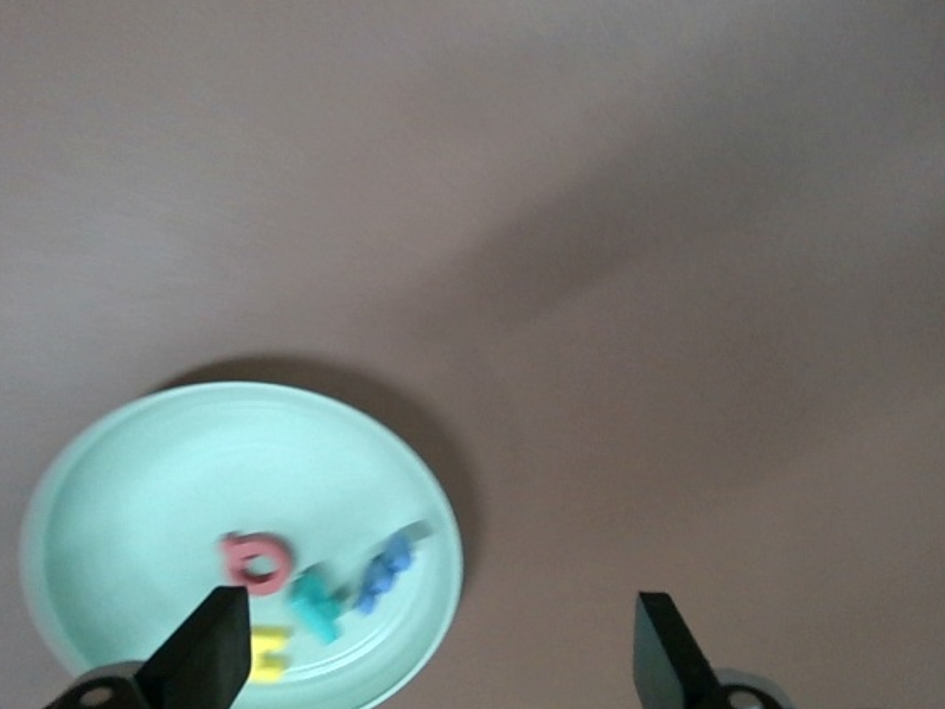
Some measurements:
The mint green plate at (144,472) — how much sideways and how much up or down to line up in mm?
Left 154 mm and up 4 mm.
fingertips to the mint green plate at (144,472), forward component along the approach axis only in mm?
148 mm.
